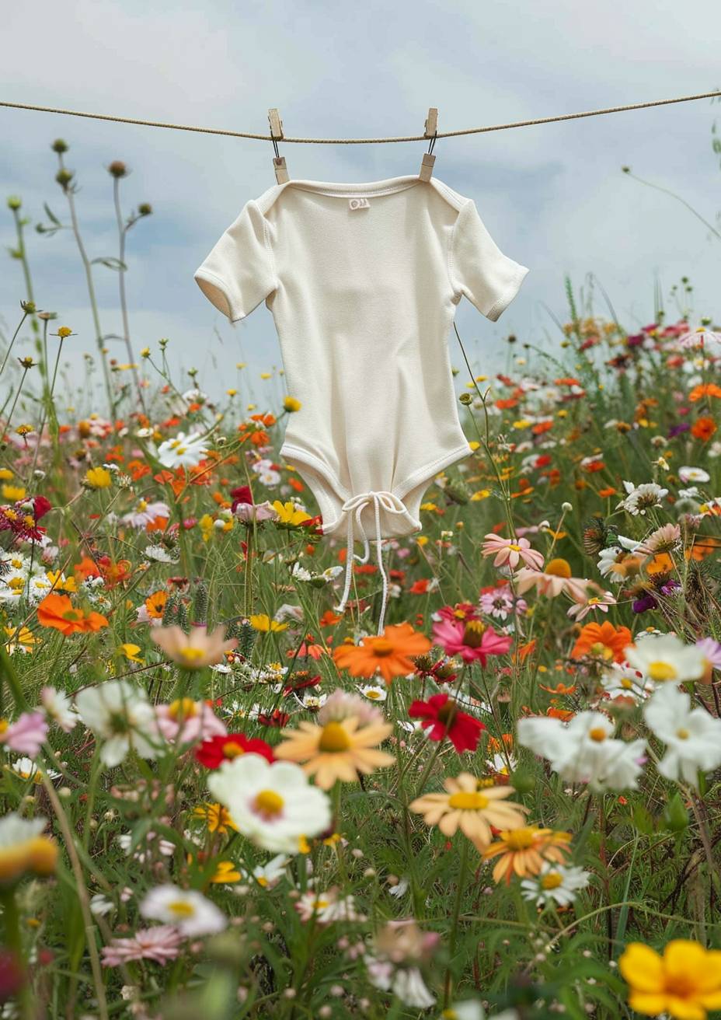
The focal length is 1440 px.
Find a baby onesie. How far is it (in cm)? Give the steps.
Pixel: (363, 334)
Endpoints: (351, 185), (381, 628)
Span in the image = √((381 − 351)² + (628 − 185)²) = 444 px
Real span ≈ 49.4 cm
Depth = focal length × real span ÷ span in the image = 1440 × 49.4 ÷ 444 = 160.2 cm
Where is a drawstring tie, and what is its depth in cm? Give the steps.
Pixel: (352, 556)
Endpoints: (372, 492), (378, 634)
Span in the image = √((378 − 372)² + (634 − 492)²) = 142 px
Real span ≈ 15.7 cm
Depth = focal length × real span ÷ span in the image = 1440 × 15.7 ÷ 142 = 159.2 cm
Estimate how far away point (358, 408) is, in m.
1.597
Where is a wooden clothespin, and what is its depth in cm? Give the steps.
Pixel: (274, 139)
Endpoints: (273, 107), (283, 183)
Span in the image = √((283 − 273)² + (183 − 107)²) = 77 px
Real span ≈ 8.2 cm
Depth = focal length × real span ÷ span in the image = 1440 × 8.2 ÷ 77 = 153.4 cm
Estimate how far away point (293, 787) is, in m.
0.846
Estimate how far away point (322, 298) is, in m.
1.603
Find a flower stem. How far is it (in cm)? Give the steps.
Pixel: (456, 923)
Endpoints: (444, 1007), (464, 837)
Span in the image = √((464 − 444)² + (1007 − 837)²) = 171 px
Real span ≈ 10.9 cm
Depth = focal length × real span ÷ span in the image = 1440 × 10.9 ÷ 171 = 91.8 cm
